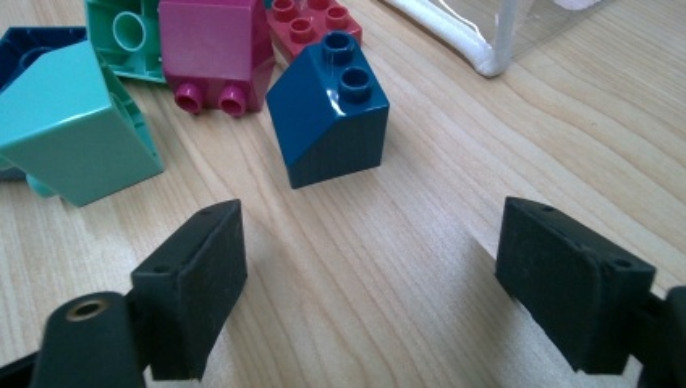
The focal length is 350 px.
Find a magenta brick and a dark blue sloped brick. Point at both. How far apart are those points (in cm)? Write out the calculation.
Magenta brick: pixel (212, 50), depth ≈ 11.7 cm
Dark blue sloped brick: pixel (332, 109), depth ≈ 9.8 cm
Offset in the image plane ≈ 4.7 cm
Depth offset = 11.7 - 9.8 = 1.9 cm
Distance = √(offset in the image plane² + depth offset²) = √(4.7² + 1.9²) = 5.1 cm
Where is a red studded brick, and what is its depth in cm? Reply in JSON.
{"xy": [311, 29], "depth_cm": 13.5}
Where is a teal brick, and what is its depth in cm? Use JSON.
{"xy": [76, 122], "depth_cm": 9.1}
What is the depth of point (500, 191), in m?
0.116
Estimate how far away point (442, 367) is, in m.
0.090
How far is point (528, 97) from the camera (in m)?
0.136
